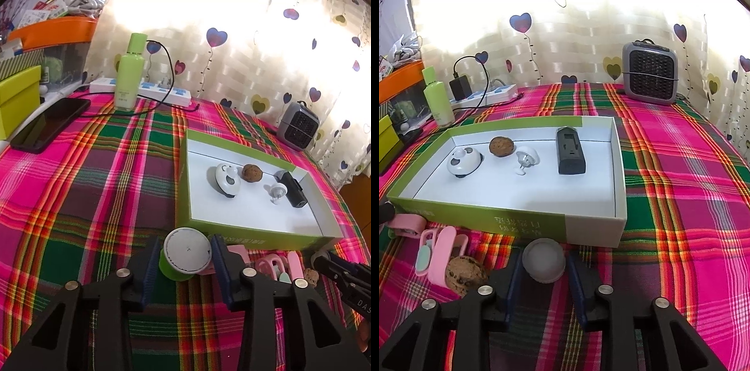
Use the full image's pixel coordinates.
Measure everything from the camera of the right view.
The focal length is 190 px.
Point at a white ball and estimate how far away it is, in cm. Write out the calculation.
Pixel: (543, 260)
Endpoints: (543, 238), (543, 283)
Size in the image = 283 - 238 = 45 px
Actual size ≈ 3.0 cm
Depth = focal length · actual size / size in the image = 190 · 3.0 / 45 = 12.7 cm
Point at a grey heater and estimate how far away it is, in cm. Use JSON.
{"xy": [650, 72], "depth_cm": 25.1}
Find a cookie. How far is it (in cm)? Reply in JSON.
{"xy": [501, 146], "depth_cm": 20.9}
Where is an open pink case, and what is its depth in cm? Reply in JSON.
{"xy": [440, 258], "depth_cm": 12.0}
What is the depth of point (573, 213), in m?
0.15
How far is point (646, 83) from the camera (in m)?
0.27
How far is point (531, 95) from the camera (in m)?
0.40
